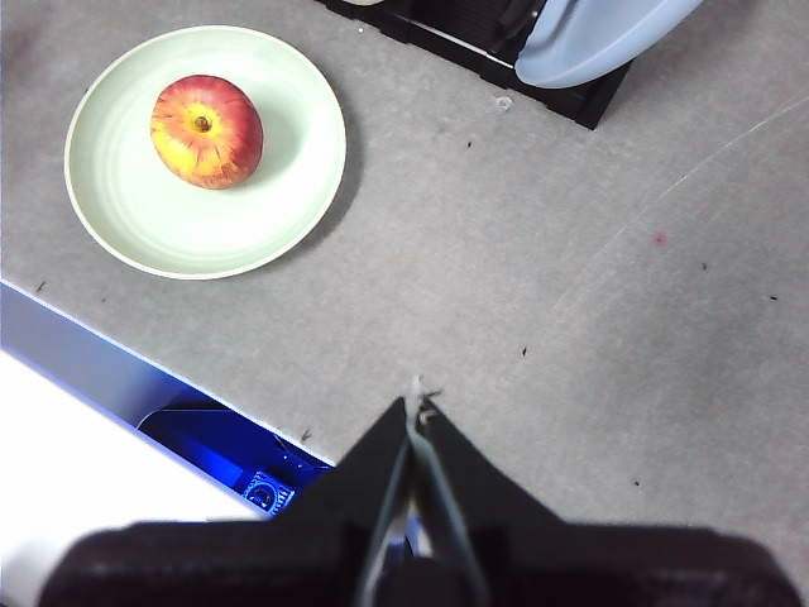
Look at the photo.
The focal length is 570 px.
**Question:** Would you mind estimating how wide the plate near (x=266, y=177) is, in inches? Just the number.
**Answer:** 7.7

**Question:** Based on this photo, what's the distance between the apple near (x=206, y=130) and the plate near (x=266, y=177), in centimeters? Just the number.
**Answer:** 6.1

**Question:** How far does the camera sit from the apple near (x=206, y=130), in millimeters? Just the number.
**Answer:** 371

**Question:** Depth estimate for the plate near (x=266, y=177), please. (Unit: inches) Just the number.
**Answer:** 16.7

